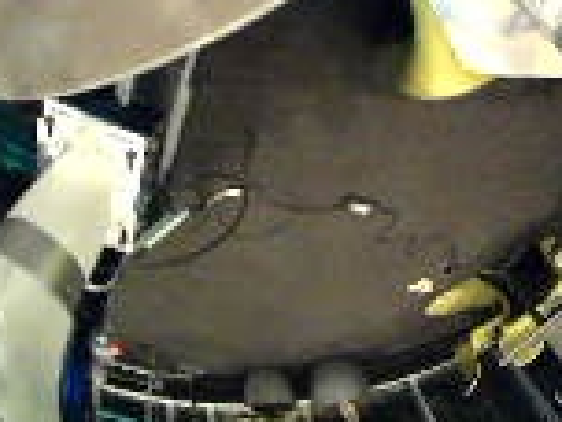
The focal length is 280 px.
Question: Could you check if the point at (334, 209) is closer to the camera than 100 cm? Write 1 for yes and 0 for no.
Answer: 0

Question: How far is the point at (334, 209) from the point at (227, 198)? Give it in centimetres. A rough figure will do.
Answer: approximately 49 cm

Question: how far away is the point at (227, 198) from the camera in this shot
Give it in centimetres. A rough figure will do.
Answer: approximately 125 cm

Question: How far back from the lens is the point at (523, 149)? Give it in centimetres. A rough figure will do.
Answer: approximately 125 cm

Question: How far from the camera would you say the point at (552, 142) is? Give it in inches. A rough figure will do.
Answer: approximately 50 in

